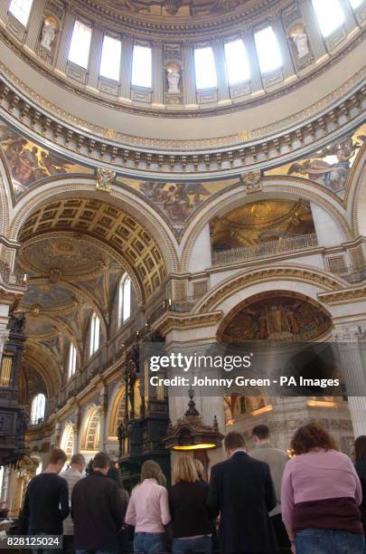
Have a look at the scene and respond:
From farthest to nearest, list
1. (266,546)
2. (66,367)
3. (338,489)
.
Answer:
(66,367) → (266,546) → (338,489)

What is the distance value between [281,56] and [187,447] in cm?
1685

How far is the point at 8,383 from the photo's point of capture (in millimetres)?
17078

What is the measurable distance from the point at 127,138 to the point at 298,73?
7737mm

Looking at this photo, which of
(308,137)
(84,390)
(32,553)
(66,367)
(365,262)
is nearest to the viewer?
(32,553)

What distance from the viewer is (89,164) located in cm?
1934

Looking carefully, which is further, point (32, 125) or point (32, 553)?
point (32, 125)

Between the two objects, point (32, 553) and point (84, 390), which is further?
point (84, 390)

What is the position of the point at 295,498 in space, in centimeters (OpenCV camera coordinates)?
(73, 143, 311)

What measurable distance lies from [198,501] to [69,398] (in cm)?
2962

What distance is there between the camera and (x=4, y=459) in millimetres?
16344

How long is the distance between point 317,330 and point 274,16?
563 inches

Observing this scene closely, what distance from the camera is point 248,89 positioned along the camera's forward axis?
2166 centimetres

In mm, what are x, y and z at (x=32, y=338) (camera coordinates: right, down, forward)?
(-11481, 4640, 36562)

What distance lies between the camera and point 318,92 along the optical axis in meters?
19.2

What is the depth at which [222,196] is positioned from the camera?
1991cm

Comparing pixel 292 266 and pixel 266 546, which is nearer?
pixel 266 546

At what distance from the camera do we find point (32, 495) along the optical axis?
4.82 m

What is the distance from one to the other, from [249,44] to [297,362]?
14560 millimetres

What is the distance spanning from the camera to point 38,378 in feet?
137

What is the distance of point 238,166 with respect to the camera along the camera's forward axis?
66.2 ft

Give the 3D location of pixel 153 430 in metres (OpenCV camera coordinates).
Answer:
(-1.03, 5.31, 16.67)

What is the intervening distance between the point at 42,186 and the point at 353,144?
1157cm
